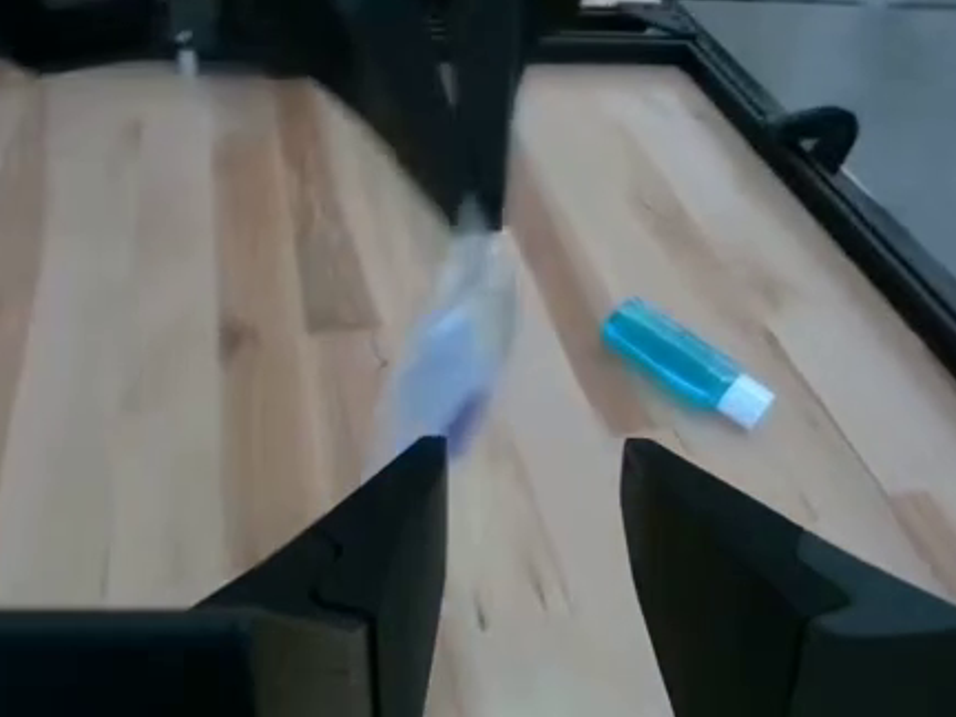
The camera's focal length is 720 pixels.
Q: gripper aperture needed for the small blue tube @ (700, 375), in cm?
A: 3.1 centimetres
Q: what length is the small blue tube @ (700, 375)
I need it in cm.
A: 9.0 centimetres
